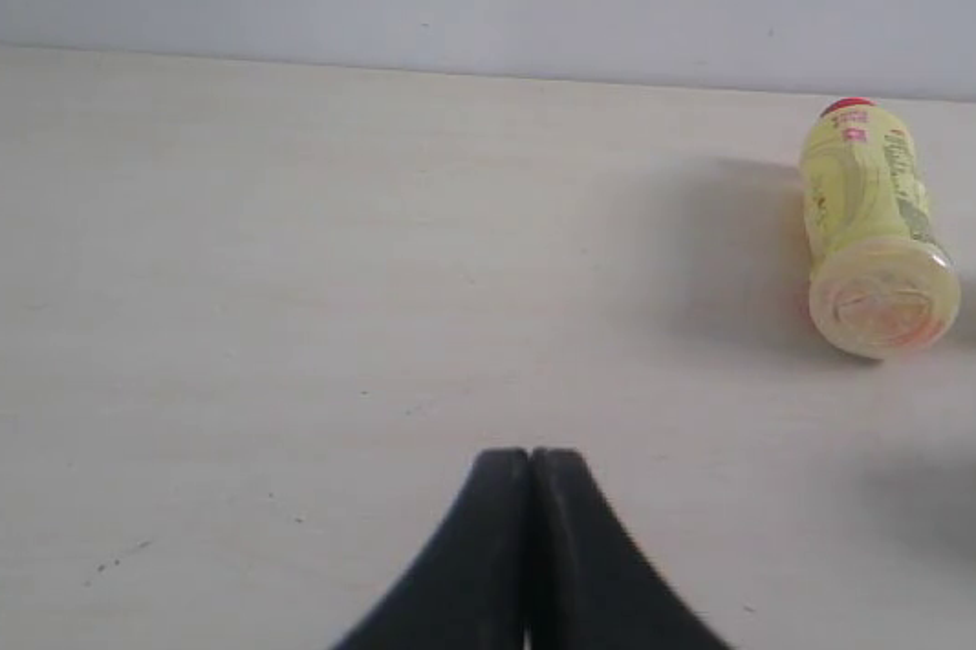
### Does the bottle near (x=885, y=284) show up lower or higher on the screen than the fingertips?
Higher.

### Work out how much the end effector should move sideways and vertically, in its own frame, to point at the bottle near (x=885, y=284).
148 mm to the right, 65 mm down.

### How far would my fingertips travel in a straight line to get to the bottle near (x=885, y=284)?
About 301 mm.

